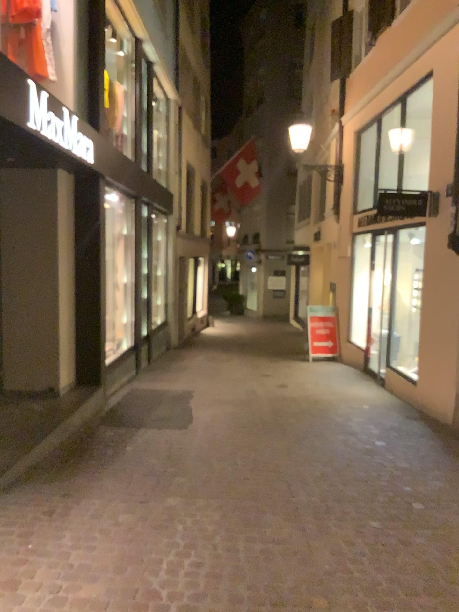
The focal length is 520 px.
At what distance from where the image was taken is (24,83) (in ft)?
12.4

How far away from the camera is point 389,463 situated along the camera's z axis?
454 centimetres

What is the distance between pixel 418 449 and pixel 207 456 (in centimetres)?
202

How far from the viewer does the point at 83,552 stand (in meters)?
2.93

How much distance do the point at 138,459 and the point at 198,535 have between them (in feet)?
4.72

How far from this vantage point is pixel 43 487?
3762 millimetres

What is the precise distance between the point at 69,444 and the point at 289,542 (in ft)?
7.91

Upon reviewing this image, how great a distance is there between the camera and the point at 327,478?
13.8 feet

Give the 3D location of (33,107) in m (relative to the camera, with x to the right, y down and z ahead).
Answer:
(-1.56, -1.54, 4.13)

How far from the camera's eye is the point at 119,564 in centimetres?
284

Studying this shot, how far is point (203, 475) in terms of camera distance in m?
4.19

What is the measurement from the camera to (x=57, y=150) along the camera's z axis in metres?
4.79

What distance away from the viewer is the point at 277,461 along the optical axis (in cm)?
458

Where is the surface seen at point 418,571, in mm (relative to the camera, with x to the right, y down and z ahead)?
(1060, 1519, 2879)

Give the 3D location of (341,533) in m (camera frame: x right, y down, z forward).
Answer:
(0.72, 1.50, 3.30)
